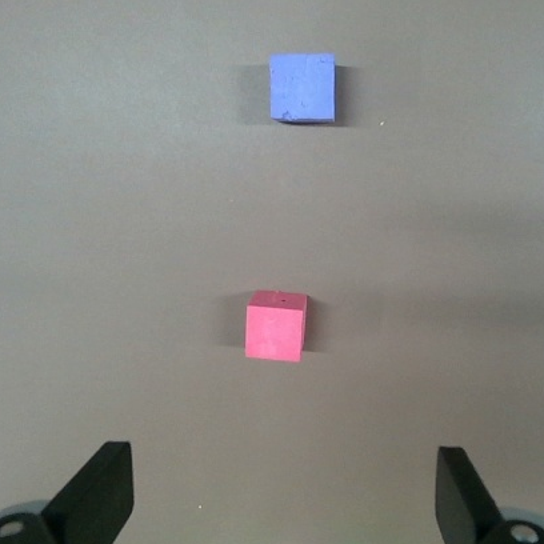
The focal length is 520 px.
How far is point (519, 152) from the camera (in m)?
0.551
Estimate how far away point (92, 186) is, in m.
0.580
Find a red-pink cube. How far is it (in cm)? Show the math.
Pixel: (276, 314)
Opposite edges: (271, 359), (278, 292)
Size in pixels = √((278 − 271)² + (359 − 292)²) = 67 px
Actual size ≈ 7.7 cm
Depth = focal length × actual size / size in pixels = 520 × 7.7 / 67 = 59.8 cm
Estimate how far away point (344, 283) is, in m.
0.595
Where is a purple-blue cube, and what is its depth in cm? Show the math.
Pixel: (303, 78)
Opposite edges: (302, 54), (302, 122)
Size in pixels = 122 − 54 = 68 px
Actual size ≈ 6.1 cm
Depth = focal length × actual size / size in pixels = 520 × 6.1 / 68 = 46.6 cm
